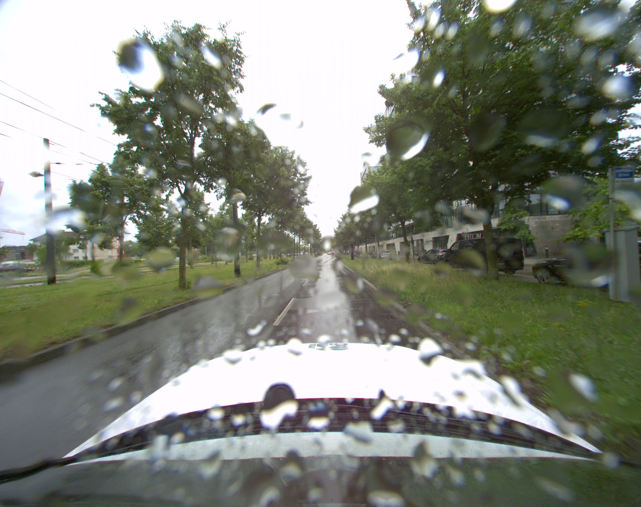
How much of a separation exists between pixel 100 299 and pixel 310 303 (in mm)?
7613

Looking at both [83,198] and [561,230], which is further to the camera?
[561,230]

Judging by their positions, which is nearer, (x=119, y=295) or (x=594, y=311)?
(x=594, y=311)

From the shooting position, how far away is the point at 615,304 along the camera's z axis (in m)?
4.85

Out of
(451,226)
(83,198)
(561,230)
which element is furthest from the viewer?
(451,226)

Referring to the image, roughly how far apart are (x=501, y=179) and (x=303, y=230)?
113 ft

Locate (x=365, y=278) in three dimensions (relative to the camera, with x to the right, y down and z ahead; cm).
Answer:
(219, 141, 1293)

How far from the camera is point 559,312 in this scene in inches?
182

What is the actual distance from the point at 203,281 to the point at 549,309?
46.8 feet

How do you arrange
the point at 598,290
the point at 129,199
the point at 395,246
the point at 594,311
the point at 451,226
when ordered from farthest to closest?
the point at 395,246
the point at 451,226
the point at 129,199
the point at 598,290
the point at 594,311

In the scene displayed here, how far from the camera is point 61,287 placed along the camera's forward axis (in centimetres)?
1314

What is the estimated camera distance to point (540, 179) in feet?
24.1

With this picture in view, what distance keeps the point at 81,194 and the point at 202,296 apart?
17160 millimetres

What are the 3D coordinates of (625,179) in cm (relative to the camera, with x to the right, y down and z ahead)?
(703, -167, 561)

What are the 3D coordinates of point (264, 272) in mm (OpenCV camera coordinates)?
(-4261, 1388, 16815)

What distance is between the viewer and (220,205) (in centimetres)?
4008

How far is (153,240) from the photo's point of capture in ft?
128

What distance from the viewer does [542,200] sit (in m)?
6.47

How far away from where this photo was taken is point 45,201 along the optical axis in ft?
46.7

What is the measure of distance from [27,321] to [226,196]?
320 inches

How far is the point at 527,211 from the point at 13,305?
35.1m

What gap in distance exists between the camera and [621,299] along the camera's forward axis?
5367mm

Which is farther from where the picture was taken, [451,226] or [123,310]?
[451,226]
